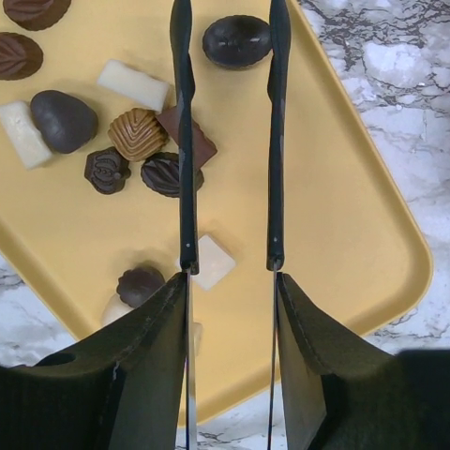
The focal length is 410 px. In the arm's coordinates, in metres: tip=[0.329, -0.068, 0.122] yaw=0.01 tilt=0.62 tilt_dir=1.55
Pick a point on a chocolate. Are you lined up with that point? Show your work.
Chocolate: pixel (132, 136)
Where the gripper would land if it went straight down: (234, 217)
Gap right in the image ~ -0.055 m
Gap up in the image ~ 0.050 m
Image right, in the arm's axes = (cos(yaw), sin(yaw)) = (cos(0.01), sin(0.01)) = (1.000, 0.010)
Image up, in the arm's axes = (-sin(yaw), cos(yaw)) = (-0.010, 1.000)
Move = gap right * image right + gap up * image up = -0.055 * (1.000, 0.010) + 0.050 * (-0.010, 1.000) = (-0.056, 0.049) m
Goal = tip + move = (0.329, -0.068) + (-0.056, 0.049) = (0.273, -0.019) m
Distance to move = sqrt((-0.056)**2 + 0.049**2) = 0.074 m
Lined up (within 0.02 m)? 0.074 >= 0.02, so no
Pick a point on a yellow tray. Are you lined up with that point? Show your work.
Yellow tray: pixel (338, 216)
Where the gripper would land if it went straight down: (234, 217)
Gap right in the image ~ 0.065 m
Gap up in the image ~ 0.000 m
Image right, in the arm's axes = (cos(yaw), sin(yaw)) = (cos(0.01), sin(0.01)) = (1.000, 0.010)
Image up, in the arm's axes = (-sin(yaw), cos(yaw)) = (-0.010, 1.000)
Move = gap right * image right + gap up * image up = 0.065 * (1.000, 0.010) + 0.000 * (-0.010, 1.000) = (0.065, 0.001) m
Goal = tip + move = (0.329, -0.068) + (0.065, 0.001) = (0.394, -0.067) m
Distance to move = sqrt(0.065**2 + 0.001**2) = 0.065 m
Lined up (within 0.02 m)? 0.065 >= 0.02, so no
